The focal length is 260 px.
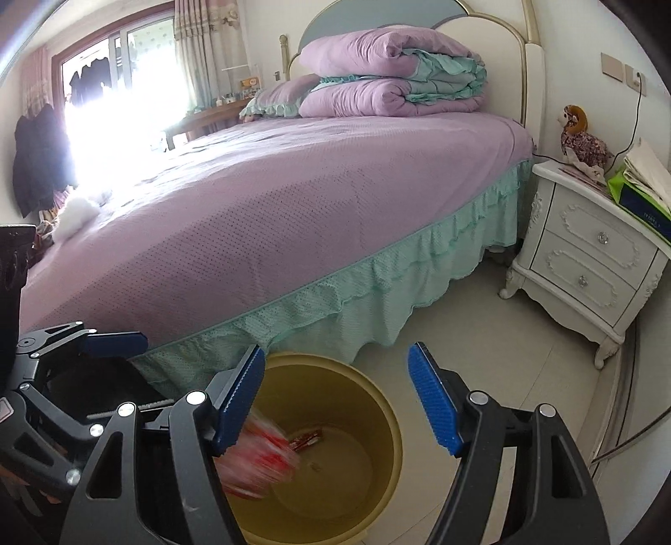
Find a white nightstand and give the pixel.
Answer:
(587,260)

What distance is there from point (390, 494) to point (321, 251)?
329mm

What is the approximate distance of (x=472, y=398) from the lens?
0.230 feet

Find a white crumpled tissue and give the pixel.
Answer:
(77, 216)

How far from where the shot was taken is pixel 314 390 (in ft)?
1.39

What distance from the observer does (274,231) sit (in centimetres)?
29.6

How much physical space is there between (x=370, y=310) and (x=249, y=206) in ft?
1.01

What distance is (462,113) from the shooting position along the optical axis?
601mm

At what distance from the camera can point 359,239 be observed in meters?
0.38

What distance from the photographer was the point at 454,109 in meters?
0.63

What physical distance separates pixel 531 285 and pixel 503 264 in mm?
267

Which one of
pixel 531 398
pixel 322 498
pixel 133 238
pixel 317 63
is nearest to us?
pixel 133 238

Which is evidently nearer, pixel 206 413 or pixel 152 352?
pixel 206 413

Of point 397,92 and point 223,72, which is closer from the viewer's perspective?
point 397,92

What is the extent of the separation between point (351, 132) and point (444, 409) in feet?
1.58

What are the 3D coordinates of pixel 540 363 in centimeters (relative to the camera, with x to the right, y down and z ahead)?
(62.0, 24.8, 56.1)

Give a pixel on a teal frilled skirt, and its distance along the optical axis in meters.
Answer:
[335,293], 0.398 meters

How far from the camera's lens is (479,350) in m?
0.64

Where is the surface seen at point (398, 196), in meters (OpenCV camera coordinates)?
(0.100, -0.133, 0.380)

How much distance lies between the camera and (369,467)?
0.41 meters

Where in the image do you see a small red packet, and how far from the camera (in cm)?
[305,441], 46.8 cm
